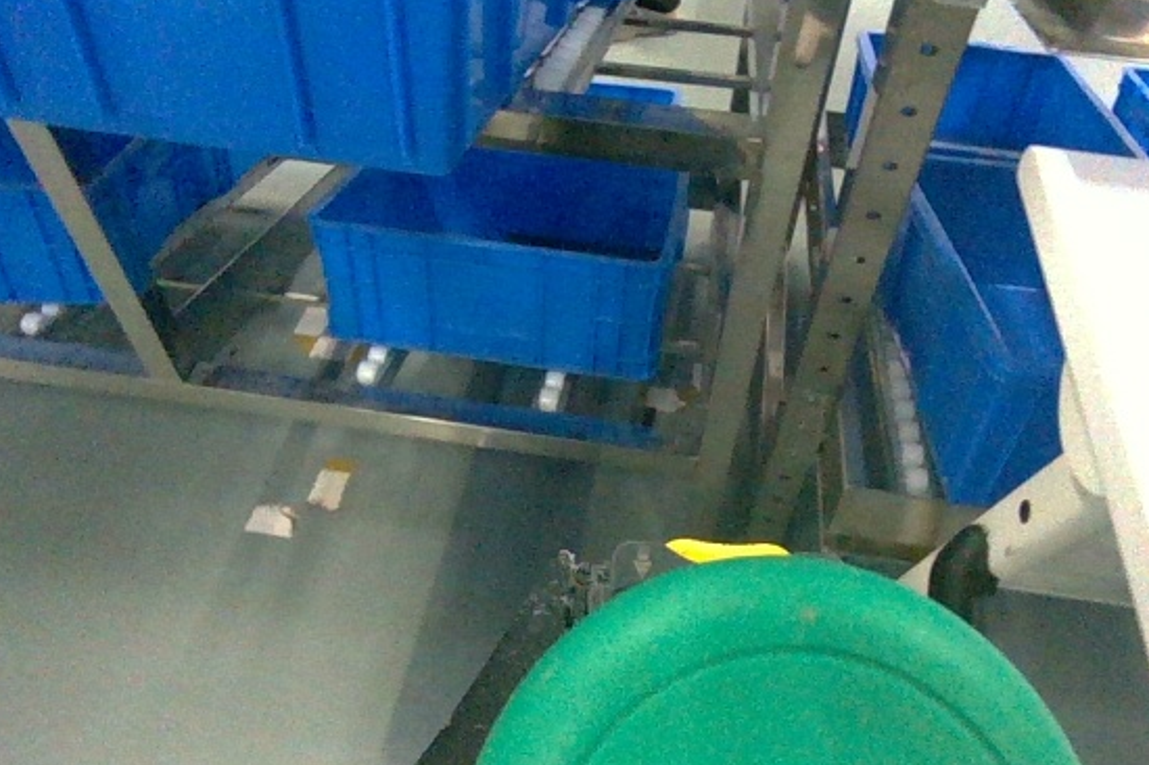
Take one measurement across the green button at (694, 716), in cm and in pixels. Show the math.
Physical size: about 4.1 cm
Edges: (498, 716), (1051, 716)
Size in pixels = 1051 - 498 = 553 px
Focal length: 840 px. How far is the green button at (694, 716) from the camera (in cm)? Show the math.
Depth = focal length * physical size / size in pixels = 840 * 4.1 / 553 = 6.2 cm
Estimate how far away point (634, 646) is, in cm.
6.4
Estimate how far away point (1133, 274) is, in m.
0.458
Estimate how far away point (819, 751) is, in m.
0.061
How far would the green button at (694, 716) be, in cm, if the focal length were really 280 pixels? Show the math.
Depth = focal length * physical size / size in pixels = 280 * 4.1 / 553 = 2.1 cm
